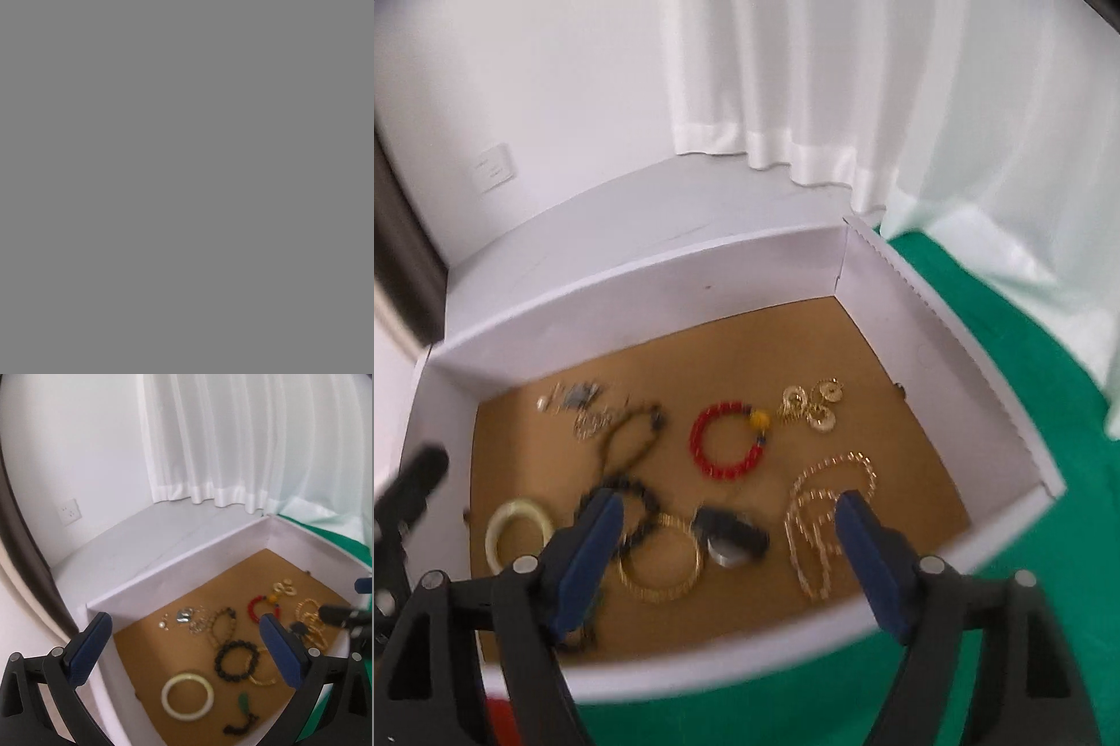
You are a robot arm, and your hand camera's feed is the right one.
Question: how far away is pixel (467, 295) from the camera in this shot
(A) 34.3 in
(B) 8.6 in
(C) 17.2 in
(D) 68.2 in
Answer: C

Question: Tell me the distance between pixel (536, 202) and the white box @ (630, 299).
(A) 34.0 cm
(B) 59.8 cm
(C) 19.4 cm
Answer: B

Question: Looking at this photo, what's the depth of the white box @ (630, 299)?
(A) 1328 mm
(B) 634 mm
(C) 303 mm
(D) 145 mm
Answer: C

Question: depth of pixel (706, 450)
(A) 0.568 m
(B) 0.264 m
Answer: B

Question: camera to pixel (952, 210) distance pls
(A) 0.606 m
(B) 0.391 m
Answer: B

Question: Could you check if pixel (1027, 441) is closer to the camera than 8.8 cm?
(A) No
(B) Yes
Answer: A

